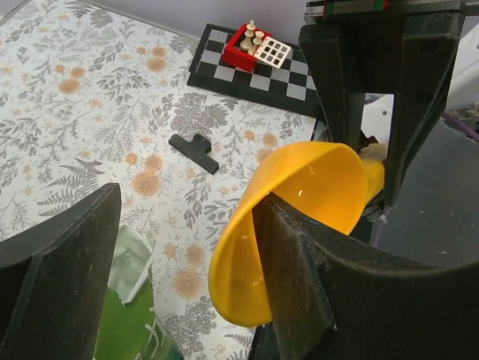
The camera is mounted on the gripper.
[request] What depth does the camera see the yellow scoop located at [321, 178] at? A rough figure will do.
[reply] around 18cm
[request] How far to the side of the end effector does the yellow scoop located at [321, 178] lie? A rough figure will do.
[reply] right 7cm
